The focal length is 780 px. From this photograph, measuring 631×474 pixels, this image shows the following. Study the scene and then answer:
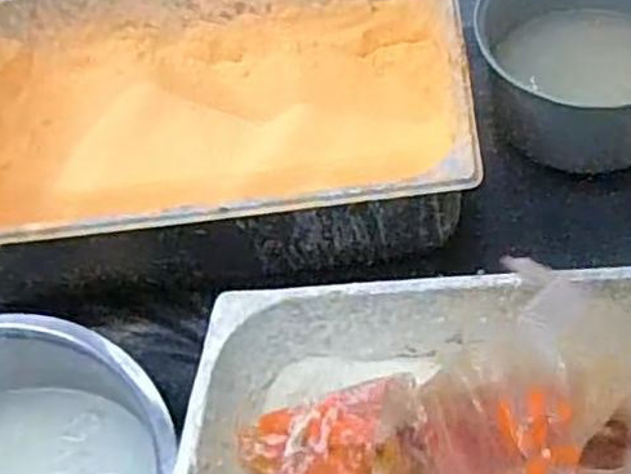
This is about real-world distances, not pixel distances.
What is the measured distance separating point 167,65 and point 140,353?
0.321 metres

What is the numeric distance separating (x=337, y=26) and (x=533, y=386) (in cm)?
60.8

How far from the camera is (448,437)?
0.331m

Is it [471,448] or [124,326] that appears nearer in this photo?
[471,448]

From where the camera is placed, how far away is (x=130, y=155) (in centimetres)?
87.2

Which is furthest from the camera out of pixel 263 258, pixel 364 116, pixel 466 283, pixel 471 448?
pixel 364 116

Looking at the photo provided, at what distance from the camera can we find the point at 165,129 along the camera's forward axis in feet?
2.872

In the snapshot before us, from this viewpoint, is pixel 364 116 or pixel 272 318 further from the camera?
pixel 364 116

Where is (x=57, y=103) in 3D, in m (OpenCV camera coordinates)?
(-0.265, -0.143, 0.886)

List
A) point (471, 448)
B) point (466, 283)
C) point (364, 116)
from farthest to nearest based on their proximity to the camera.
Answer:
point (364, 116)
point (466, 283)
point (471, 448)

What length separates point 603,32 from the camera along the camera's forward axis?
77.0 centimetres

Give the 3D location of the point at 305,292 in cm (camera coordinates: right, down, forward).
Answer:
(-0.5, 4.2, 61.5)

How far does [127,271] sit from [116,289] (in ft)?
0.065

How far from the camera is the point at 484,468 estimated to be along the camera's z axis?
325mm

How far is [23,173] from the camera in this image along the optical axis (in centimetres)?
86.8

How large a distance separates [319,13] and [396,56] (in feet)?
0.317

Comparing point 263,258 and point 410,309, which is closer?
point 410,309

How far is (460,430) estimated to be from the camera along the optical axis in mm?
331

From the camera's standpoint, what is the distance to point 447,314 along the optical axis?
603mm

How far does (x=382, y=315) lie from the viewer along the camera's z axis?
0.610 metres

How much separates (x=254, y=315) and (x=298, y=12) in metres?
0.393

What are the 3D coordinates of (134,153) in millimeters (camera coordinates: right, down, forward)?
(-184, -91, 874)

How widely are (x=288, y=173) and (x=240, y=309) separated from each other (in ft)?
0.993
